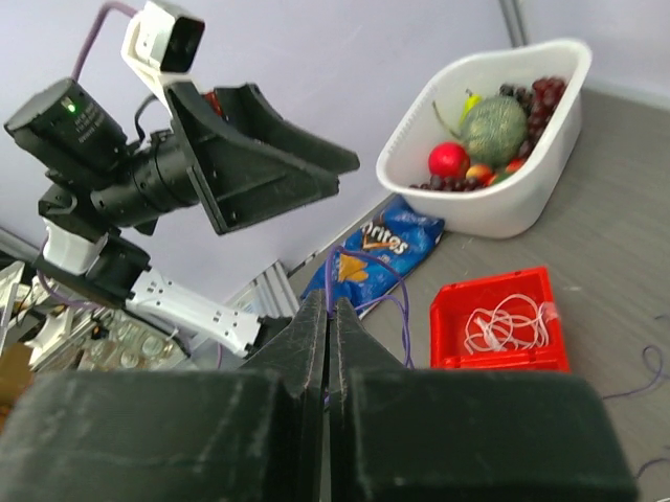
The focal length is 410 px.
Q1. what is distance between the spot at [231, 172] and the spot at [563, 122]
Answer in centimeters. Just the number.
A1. 49.8

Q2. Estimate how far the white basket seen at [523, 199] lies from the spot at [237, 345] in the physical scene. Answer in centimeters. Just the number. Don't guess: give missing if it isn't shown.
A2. 47.4

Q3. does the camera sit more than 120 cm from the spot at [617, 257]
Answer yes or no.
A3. No.

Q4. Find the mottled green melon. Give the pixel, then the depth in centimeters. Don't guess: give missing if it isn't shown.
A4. [492, 128], 68.7 cm

